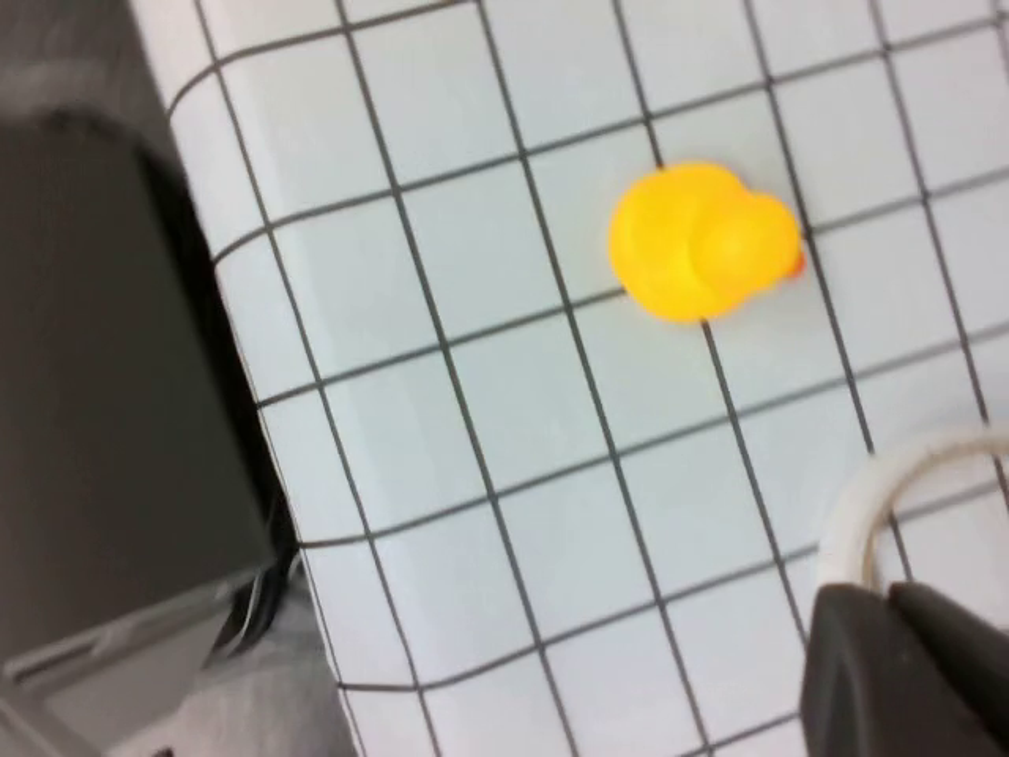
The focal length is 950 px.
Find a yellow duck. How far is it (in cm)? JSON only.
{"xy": [699, 243], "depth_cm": 28.4}
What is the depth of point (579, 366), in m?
0.313
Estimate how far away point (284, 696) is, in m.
0.748
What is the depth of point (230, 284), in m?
0.319
